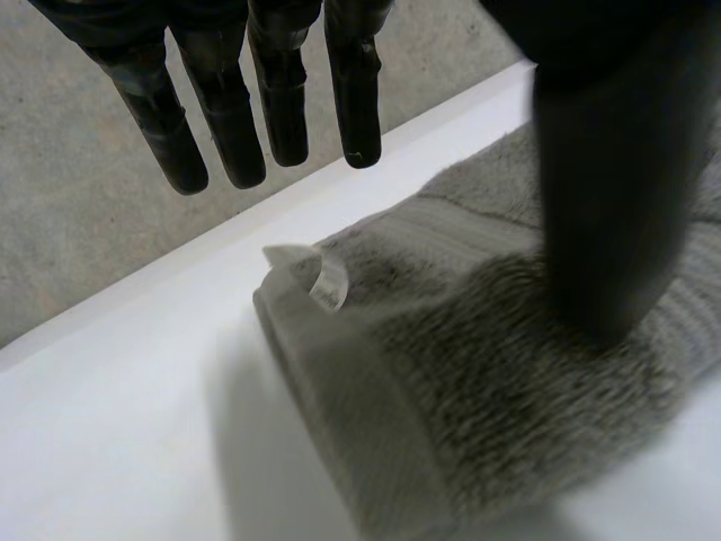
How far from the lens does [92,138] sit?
1.664 feet

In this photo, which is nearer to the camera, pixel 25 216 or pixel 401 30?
pixel 25 216

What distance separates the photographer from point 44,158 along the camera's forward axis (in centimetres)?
49.3

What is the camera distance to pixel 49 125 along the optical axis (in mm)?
488

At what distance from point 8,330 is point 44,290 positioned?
0.06m

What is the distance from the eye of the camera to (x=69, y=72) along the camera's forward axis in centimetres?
48.4

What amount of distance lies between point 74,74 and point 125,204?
0.487 ft

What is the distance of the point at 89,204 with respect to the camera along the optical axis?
52.1 cm

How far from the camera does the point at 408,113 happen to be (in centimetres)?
65.4

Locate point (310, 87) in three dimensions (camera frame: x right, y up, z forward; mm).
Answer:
(-69, 251, 591)

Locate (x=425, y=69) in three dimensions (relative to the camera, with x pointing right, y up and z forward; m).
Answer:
(0.094, 0.303, 0.650)

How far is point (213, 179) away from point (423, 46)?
357 millimetres

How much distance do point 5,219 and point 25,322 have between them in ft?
0.41

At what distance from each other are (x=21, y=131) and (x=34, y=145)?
1.8 cm

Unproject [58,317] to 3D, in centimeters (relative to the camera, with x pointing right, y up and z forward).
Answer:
(-36.2, -5.1, 52.3)

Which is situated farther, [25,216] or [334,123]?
[334,123]

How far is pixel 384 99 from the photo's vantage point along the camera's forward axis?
637mm

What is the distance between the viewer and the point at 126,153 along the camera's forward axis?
0.52m

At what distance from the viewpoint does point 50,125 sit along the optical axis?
48.9cm

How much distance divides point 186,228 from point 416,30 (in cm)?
42.5

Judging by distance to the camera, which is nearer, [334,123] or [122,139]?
[122,139]
